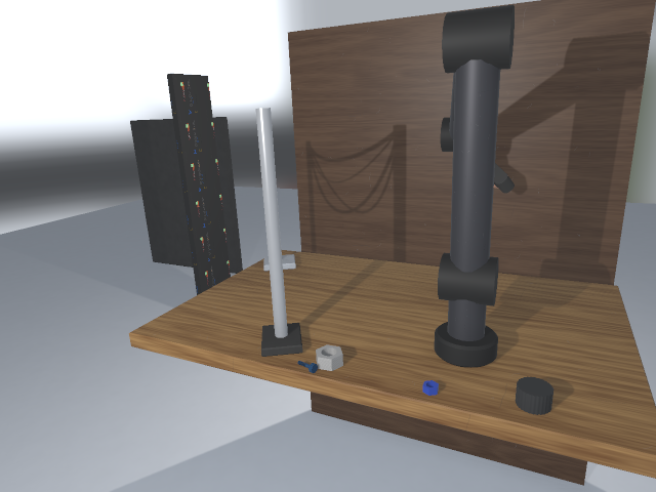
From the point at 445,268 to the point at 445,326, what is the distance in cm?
11.8

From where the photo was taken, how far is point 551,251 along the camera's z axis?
111.4 cm

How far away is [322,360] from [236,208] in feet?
7.664

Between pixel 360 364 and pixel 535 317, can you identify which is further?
pixel 535 317

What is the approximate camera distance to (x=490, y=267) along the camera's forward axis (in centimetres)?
64.6

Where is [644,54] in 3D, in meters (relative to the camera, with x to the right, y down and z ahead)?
(0.643, -0.389, 0.933)

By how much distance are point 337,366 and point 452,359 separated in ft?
0.562

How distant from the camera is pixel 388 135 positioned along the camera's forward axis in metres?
1.207

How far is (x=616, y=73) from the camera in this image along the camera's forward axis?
37.83 inches

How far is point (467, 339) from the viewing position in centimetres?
68.4

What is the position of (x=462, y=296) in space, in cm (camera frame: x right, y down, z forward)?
(19.5, 7.3, 66.2)

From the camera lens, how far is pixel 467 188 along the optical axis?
2.016 ft

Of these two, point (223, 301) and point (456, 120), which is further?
point (223, 301)

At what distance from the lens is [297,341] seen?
0.746 meters

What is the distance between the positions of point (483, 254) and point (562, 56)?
61.9 cm

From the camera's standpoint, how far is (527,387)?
0.582 meters

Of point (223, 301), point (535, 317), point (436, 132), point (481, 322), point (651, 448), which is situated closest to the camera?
point (651, 448)
